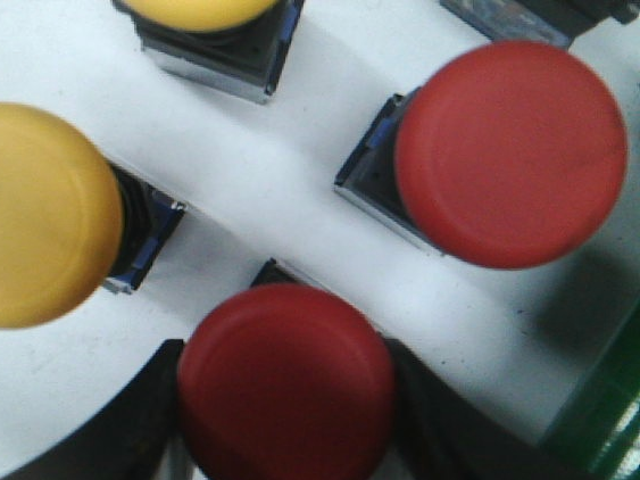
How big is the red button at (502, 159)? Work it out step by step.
Real size ≈ 3.7 cm
Edges: (407, 208), (615, 103)
Apparent size = √((615 − 407)² + (208 − 103)²) = 233 px
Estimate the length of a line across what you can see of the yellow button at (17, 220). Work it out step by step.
Real size ≈ 3.7 cm
Edges: (17, 105), (17, 327)
Apparent size = 327 − 105 = 222 px
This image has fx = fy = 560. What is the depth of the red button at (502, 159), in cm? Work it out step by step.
Distance from the camera = focal length × real size / apparent size = 560 × 3.7 / 233 = 8.9 cm
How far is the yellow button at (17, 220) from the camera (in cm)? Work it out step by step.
Distance from the camera = focal length × real size / apparent size = 560 × 3.7 / 222 = 9.3 cm
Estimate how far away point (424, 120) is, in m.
0.092
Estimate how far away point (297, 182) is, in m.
0.166
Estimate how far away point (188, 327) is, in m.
0.168
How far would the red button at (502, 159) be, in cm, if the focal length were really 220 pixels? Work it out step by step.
Distance from the camera = focal length × real size / apparent size = 220 × 3.7 / 233 = 3.5 cm
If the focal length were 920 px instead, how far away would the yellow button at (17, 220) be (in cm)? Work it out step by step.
Distance from the camera = focal length × real size / apparent size = 920 × 3.7 / 222 = 15.3 cm
